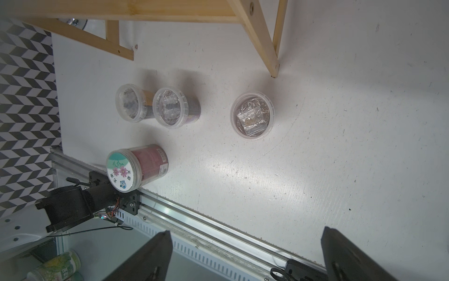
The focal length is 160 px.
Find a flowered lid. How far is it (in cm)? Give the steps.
Location: (120, 173)
Opposite edges: (111, 154), (129, 190)
Apparent span = √((129 - 111)² + (190 - 154)²) = 40 px
Real span ≈ 7.5 cm
Distance = focal length × real span / apparent span = 160 × 7.5 / 40 = 30.0 cm
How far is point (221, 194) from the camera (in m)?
0.344
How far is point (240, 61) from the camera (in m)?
0.287
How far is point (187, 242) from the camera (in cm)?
38.9
